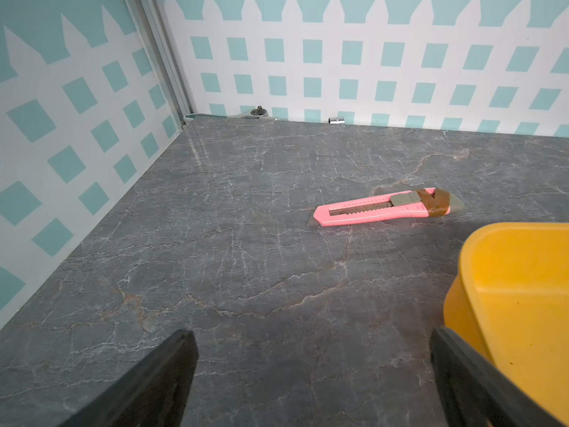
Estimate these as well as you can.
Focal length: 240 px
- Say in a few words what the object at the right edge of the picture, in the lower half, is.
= a yellow plastic bin or tray
- how far the surface at (272, 78) from the grey tabletop at (198, 147)
Give it in m. Leave out the unit.
= 0.165
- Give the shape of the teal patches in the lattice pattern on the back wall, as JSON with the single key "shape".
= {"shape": "square"}
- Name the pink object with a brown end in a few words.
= a utility knife (box cutter)
